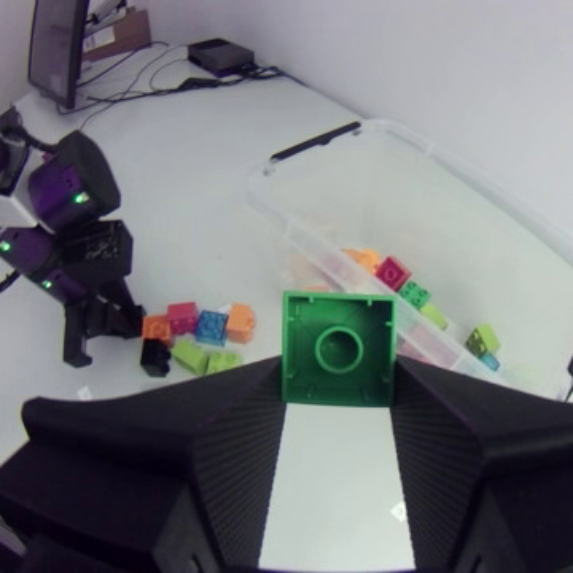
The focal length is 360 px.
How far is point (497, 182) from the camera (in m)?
0.316
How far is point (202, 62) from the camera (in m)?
0.862
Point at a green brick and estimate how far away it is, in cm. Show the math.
Pixel: (336, 325)
Endpoints: (336, 405), (340, 293)
Span in pixels = √((340 − 336)² + (405 − 293)²) = 112 px
Real span ≈ 3.2 cm
Distance = focal length × real span / span in pixels = 360 × 3.2 / 112 = 10.3 cm
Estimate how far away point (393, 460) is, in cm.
31.1
